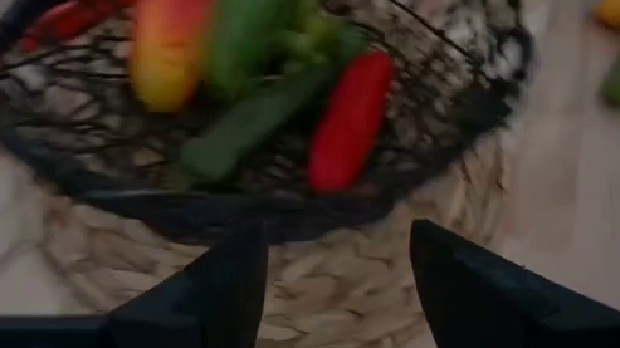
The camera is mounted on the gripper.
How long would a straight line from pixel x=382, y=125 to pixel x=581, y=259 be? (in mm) 172 mm
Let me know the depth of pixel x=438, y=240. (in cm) 9.0 cm
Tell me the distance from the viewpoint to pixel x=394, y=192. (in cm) 21.9 cm
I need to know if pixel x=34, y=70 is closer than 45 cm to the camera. Yes
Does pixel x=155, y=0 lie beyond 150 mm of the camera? Yes
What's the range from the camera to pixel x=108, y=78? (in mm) 321 mm
